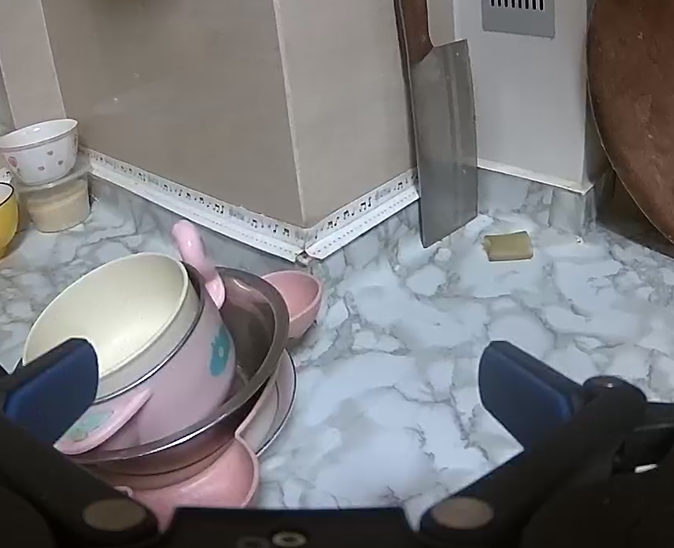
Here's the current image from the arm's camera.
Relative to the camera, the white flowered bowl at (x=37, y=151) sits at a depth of 63.3 cm.
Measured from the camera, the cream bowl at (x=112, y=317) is 37.2 cm away.
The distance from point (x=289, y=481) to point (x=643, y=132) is 41.5 cm.
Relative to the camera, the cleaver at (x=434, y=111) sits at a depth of 54.4 cm.
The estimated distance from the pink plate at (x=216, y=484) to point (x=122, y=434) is 5.8 cm.
